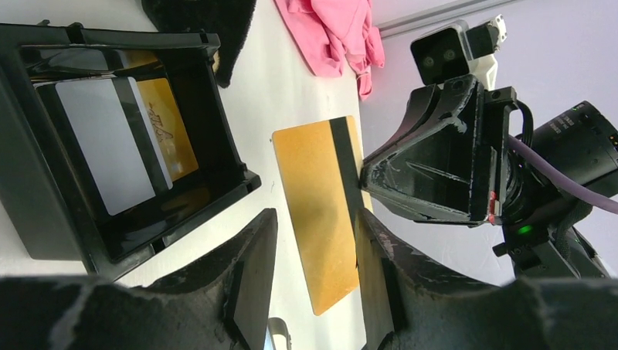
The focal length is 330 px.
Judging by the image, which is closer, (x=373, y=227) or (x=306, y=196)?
(x=373, y=227)

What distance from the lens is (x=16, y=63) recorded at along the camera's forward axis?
13.7 centimetres

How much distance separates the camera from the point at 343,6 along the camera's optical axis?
0.56 metres

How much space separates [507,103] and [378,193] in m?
0.12

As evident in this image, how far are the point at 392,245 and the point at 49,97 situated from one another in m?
0.21

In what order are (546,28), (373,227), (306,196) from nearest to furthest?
(373,227) → (306,196) → (546,28)

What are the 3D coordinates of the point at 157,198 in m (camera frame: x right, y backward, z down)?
(-0.111, -0.248, 0.018)

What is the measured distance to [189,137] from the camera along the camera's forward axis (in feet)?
1.01

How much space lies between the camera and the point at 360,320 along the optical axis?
2.061 ft

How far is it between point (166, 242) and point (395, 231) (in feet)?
2.17

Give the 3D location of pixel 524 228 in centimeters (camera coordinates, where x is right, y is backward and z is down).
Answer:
(18.2, -27.4, 4.5)

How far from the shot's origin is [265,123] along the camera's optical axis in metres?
0.42

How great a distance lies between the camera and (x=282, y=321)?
37.9 cm

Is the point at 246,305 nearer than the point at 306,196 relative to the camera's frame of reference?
Yes

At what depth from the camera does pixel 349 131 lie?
0.17 m

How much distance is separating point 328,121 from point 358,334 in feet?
1.83

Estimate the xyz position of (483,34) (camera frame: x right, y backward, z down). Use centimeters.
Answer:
(12.9, -24.0, -10.4)

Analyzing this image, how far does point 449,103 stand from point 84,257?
0.724 feet

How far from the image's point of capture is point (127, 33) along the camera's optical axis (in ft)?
0.60

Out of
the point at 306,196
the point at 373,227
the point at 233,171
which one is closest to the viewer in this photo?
the point at 373,227

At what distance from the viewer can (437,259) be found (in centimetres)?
73.4

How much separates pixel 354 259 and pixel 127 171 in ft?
0.54
